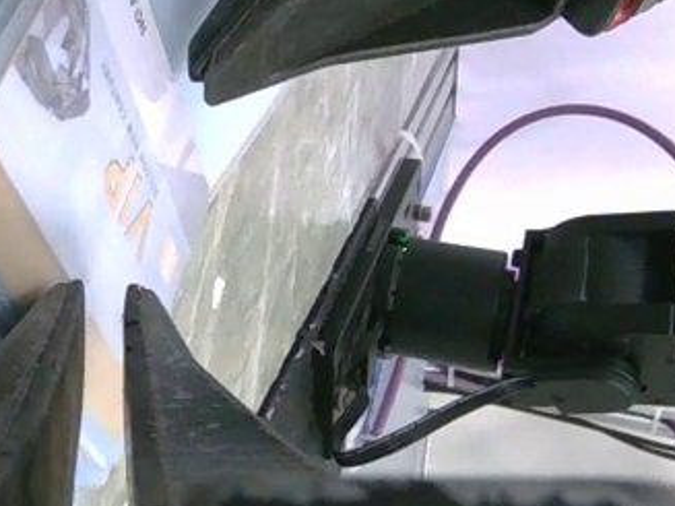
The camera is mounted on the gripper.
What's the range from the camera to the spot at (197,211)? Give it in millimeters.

203mm.

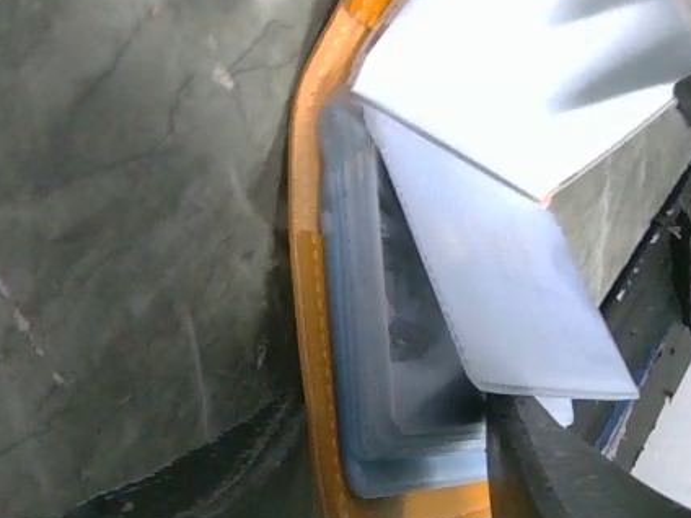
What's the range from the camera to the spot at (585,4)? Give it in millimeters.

142mm.

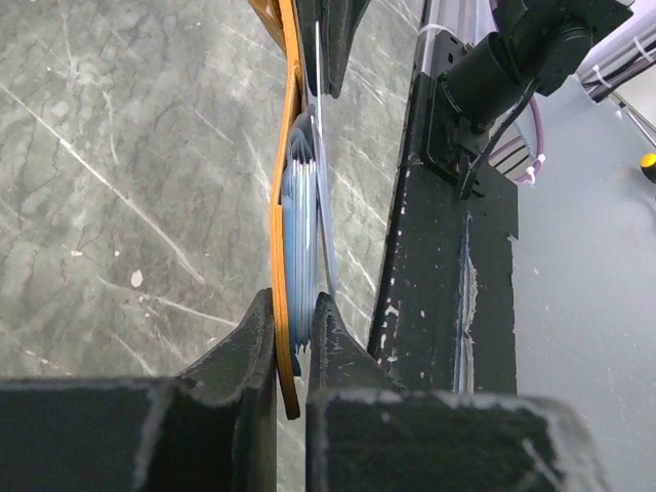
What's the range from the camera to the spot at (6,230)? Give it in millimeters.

189mm.

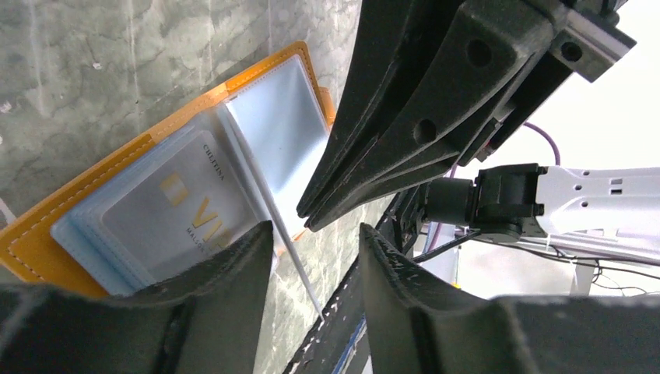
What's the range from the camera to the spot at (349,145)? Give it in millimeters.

137mm.

